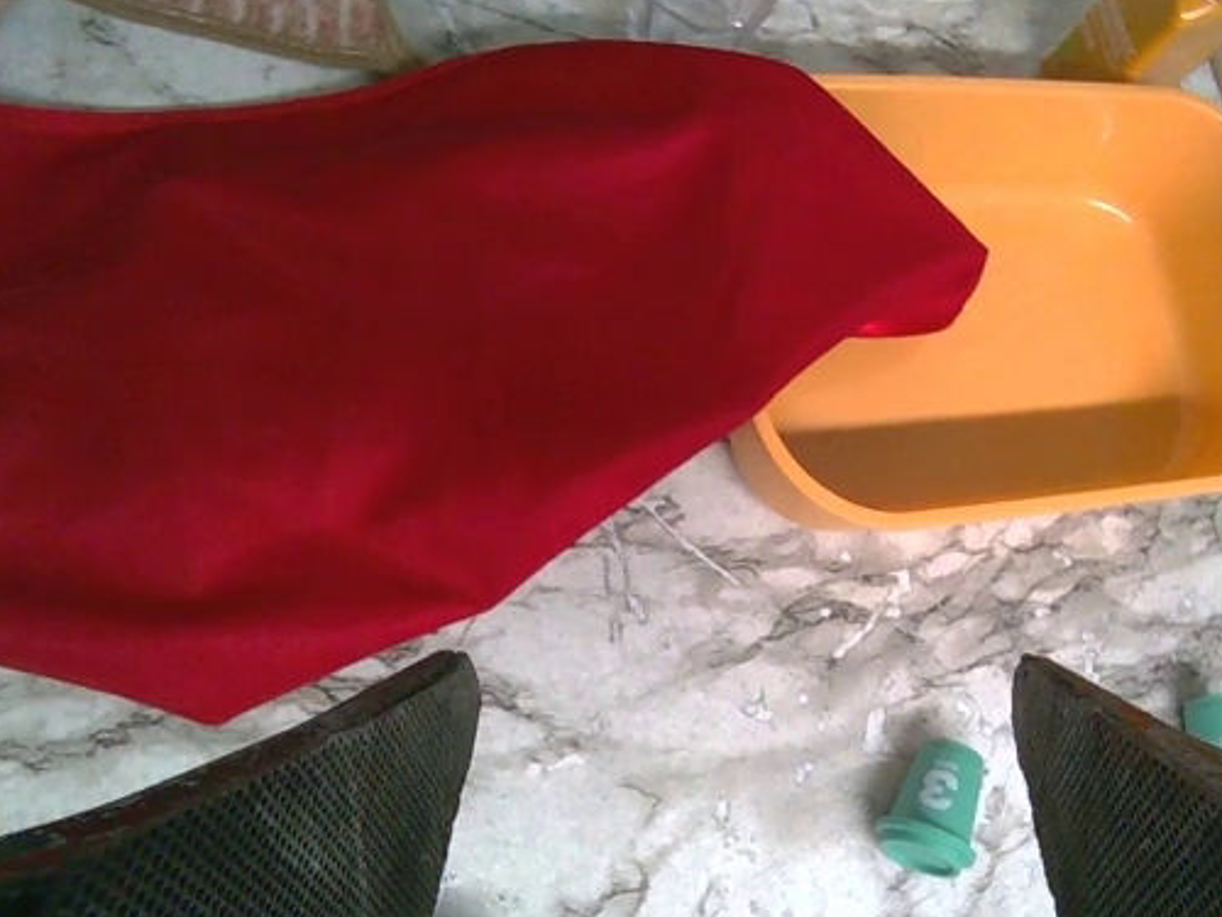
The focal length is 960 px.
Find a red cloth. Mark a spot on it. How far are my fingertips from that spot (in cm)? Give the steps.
Where the fingertips would meet: pixel (709, 673), depth ≈ 15.0 cm
Red cloth: pixel (323, 360), depth ≈ 30.5 cm
Ahead = object depth − fingertip depth = 30.5 − 15.0 = 15.5 cm
Right of the fingertips ≈ -13.0 cm
Down from the fingertips ≈ -8.1 cm
Straight-line distance = √(ahead² + right² + down²) = √(15.5² + (-13.0)² + (-8.1)²) = 21.8 cm
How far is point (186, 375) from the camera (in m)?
0.294
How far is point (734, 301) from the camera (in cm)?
30.4
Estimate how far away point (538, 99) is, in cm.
32.0
